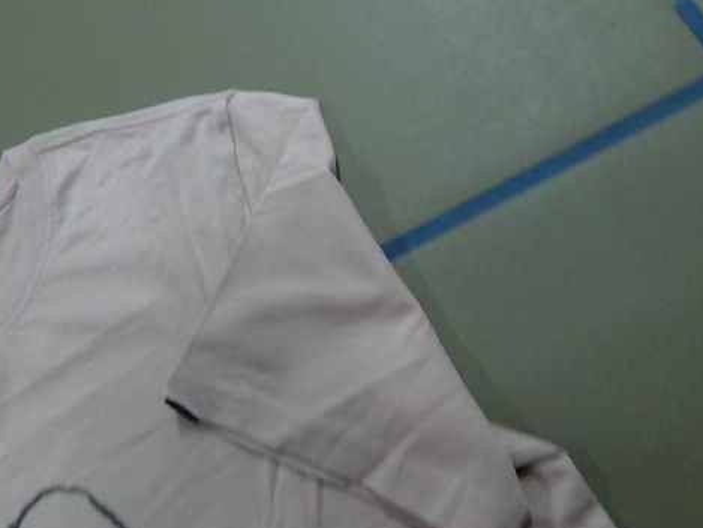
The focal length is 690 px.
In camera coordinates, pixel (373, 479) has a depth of 31 centimeters.
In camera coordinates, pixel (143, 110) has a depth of 41 centimeters.
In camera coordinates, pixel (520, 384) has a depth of 30 centimeters.
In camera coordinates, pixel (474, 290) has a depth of 32 centimeters.
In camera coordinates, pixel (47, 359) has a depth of 38 centimeters.
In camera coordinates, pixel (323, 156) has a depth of 36 centimeters.
